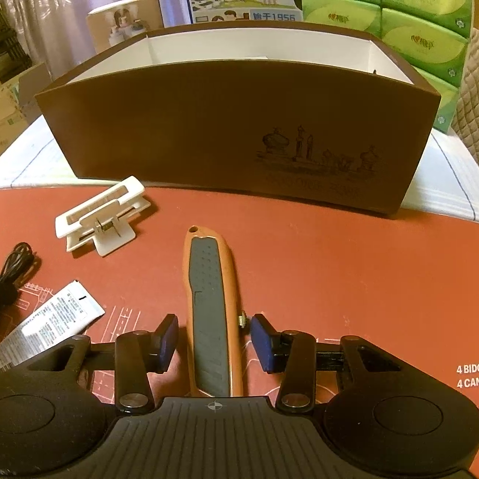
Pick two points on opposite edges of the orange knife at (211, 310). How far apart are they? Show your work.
Real span: about 2.8 cm
Edge pixels: (188, 312), (241, 309)
Span in the image = sqrt((241 - 188)^2 + (312 - 309)^2) = 53 px
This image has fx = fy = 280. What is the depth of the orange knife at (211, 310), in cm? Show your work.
Distance = focal length * real span / span in the image = 280 * 2.8 / 53 = 14.8 cm
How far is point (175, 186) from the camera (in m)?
0.26
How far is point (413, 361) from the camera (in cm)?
13.8
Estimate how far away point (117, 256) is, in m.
0.22
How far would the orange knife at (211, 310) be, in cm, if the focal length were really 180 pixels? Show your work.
Distance = focal length * real span / span in the image = 180 * 2.8 / 53 = 9.5 cm
